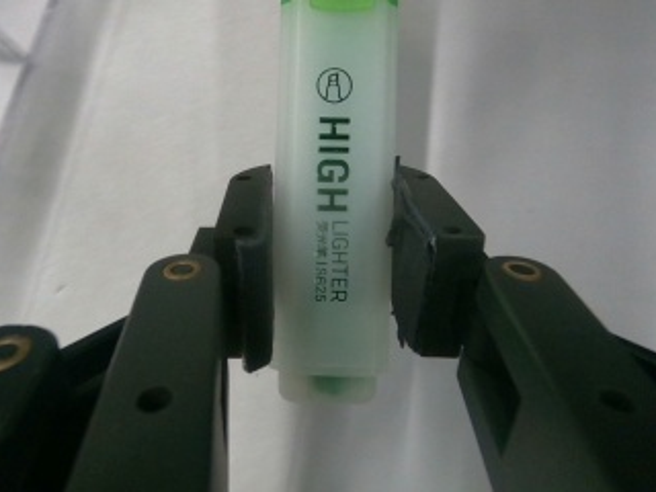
Q: I'd like the distance from the camera to the pale green highlighter at <335, 193>. Give it in inches.
A: 3.1 inches.
Q: Between point <636, 85> and the pale green highlighter at <335, 193>, how far is it, in inches?
A: 4.8 inches.
Q: camera to point <554, 27> distance pls
Give it in inches.
A: 5.9 inches.
Q: Length of the straight line joining point <521, 140> and point <283, 333>, in inches?
A: 4.1 inches.
Q: What distance separates point <283, 333> from the camera, in inches?
A: 3.2 inches.
Q: Next, the distance between point <554, 27> and point <622, 329>. Give it in inches.
A: 3.8 inches.
